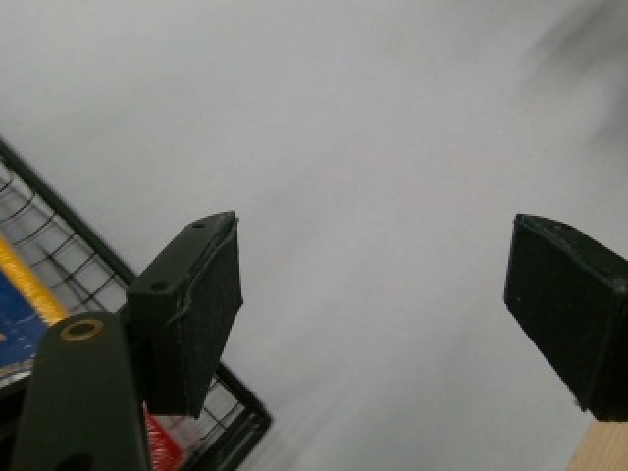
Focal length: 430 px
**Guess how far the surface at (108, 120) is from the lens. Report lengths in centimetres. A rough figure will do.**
22 cm

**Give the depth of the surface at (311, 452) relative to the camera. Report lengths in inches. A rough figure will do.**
7 in

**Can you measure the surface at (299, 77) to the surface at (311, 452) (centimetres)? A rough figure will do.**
19 cm

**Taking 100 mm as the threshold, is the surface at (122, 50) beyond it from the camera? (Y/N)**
Y

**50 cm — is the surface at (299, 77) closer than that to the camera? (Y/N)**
Y

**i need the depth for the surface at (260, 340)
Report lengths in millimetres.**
194 mm

